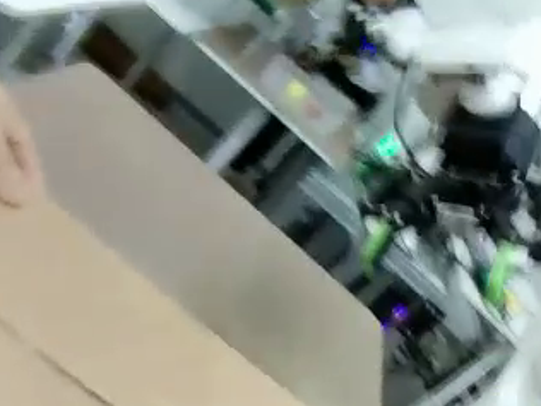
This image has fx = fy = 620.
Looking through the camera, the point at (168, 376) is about fourteen inches away.
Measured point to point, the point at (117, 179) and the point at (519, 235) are eighteen inches apart.
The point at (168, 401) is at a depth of thirteen inches.
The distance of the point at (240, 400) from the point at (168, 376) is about two inches.
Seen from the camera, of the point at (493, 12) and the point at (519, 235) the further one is the point at (493, 12).
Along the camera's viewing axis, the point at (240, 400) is fifteen inches out.
